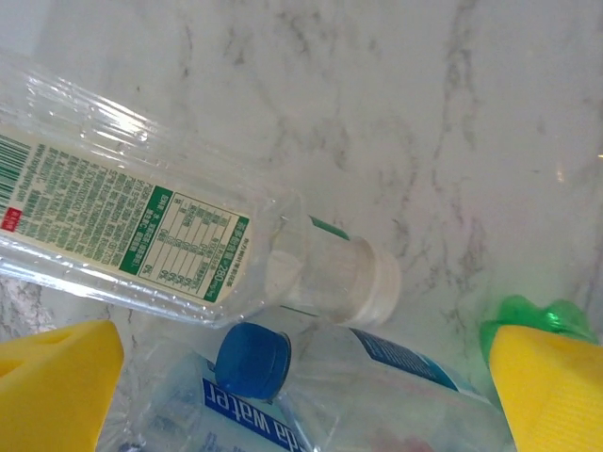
viewer distance to the spot at pixel (35, 153):
3.6 inches
the spot at pixel (35, 153) → the spot at pixel (219, 230) length:
2.0 inches
the spot at pixel (180, 32) distance from viewpoint:
5.8 inches
the spot at pixel (180, 32) / the spot at pixel (171, 131) distance:
1.5 inches
d(the spot at pixel (284, 119), the spot at pixel (528, 26)):
5.7 inches
